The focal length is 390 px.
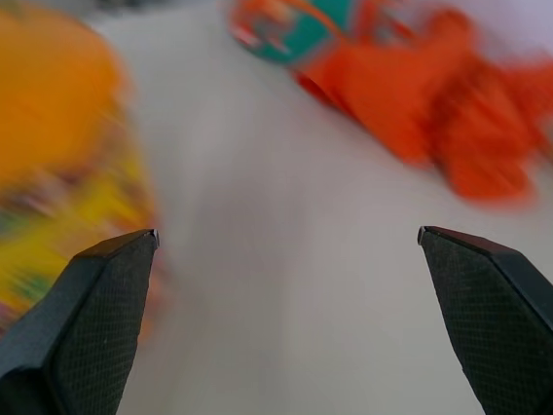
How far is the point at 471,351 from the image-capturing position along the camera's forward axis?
0.079 meters

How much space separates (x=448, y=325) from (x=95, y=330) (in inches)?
2.97

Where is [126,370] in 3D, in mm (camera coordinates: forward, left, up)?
(79, 31, -34)

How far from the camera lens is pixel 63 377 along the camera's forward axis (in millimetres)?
57

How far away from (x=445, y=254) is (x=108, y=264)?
7.6cm

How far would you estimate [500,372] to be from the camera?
0.069m

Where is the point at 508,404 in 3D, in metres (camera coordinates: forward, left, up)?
(0.067, -0.041, -0.035)

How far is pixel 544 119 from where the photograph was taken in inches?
16.96

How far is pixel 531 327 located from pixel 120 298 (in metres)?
0.075

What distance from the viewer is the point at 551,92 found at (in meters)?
0.443

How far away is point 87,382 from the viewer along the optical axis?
0.063 metres

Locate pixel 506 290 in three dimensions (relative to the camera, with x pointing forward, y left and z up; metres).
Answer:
(0.069, -0.041, -0.015)

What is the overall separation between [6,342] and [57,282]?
1.3cm

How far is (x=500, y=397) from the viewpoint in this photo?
0.227ft

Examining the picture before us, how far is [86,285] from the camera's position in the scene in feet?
0.218

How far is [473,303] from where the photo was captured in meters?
0.078
